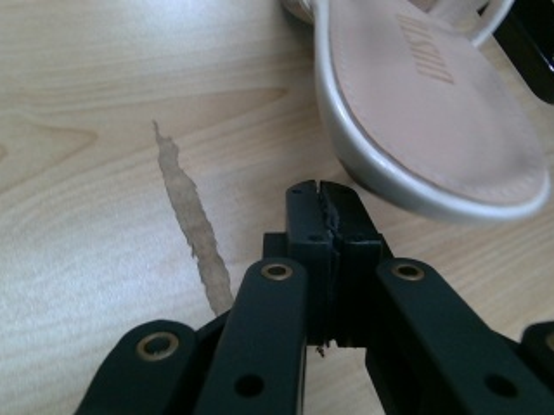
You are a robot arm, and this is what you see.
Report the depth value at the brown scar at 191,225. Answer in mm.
120 millimeters
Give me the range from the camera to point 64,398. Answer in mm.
95 millimeters
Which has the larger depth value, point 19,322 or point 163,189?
point 163,189
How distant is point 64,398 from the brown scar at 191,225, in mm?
56 millimeters
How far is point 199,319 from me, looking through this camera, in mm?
110 millimeters
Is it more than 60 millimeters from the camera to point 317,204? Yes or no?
yes
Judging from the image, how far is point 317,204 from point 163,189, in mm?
53 millimeters
